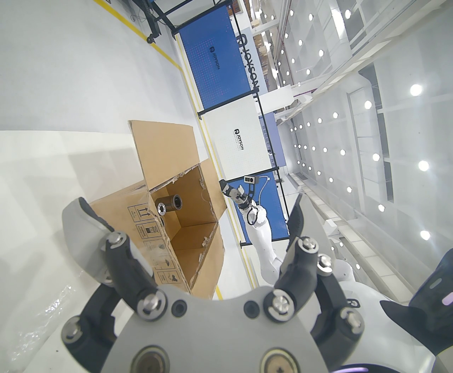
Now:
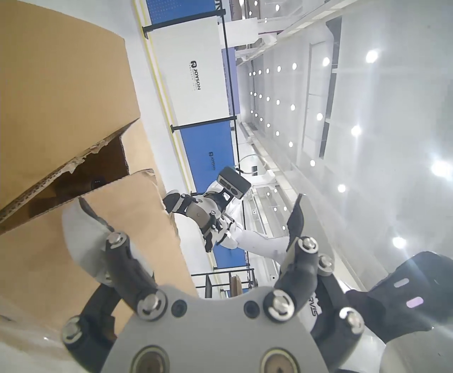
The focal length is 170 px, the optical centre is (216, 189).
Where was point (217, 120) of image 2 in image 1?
[261, 172]
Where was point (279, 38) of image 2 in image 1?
[314, 95]
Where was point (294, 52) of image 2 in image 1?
[332, 103]
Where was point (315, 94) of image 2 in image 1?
[364, 136]
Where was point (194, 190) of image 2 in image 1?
[245, 240]
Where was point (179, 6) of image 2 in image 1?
[225, 94]
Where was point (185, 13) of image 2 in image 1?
[230, 97]
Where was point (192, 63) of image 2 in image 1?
[235, 130]
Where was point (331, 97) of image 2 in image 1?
[382, 136]
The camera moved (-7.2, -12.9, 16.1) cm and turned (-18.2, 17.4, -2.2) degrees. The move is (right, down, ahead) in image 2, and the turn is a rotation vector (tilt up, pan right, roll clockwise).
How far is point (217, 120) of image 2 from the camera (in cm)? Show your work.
Match in image 1: (261, 172)
Lens distortion: small
Corrected for the turn = (261, 172) rotated by (18.2, -17.4, 2.2) degrees = (211, 116)
Parallax in x = 211 - 217 = -6 px, too small to triangulate
Depth ≈ 289.0 cm
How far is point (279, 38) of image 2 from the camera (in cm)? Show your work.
Match in image 1: (314, 95)
Lens distortion: too large to triangulate
Depth ≈ 455.1 cm
